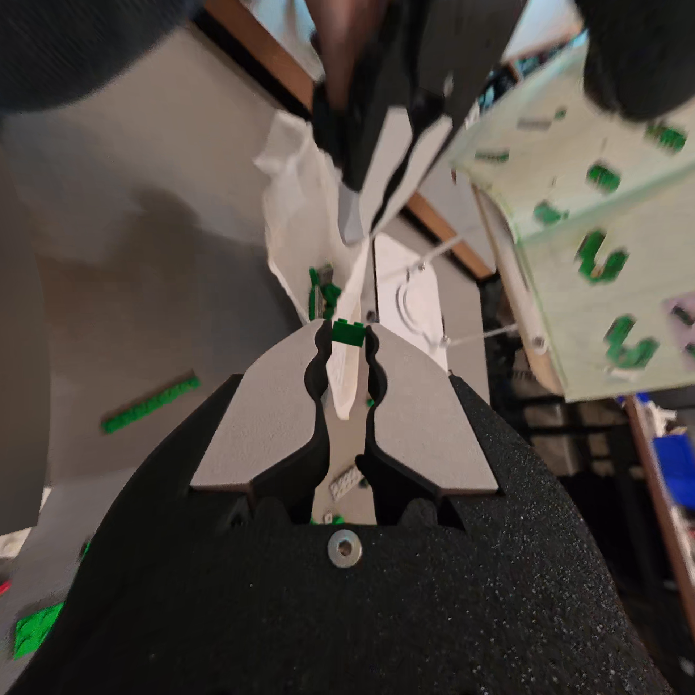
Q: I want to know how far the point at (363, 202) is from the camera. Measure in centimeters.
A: 17 centimeters
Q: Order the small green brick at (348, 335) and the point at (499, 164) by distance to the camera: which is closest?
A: The small green brick at (348, 335)
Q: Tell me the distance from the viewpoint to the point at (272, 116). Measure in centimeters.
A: 37 centimeters
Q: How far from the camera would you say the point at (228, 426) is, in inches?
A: 3 inches
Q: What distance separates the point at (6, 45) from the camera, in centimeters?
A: 14 centimeters
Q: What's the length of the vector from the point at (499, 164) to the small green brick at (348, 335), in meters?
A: 0.29 meters
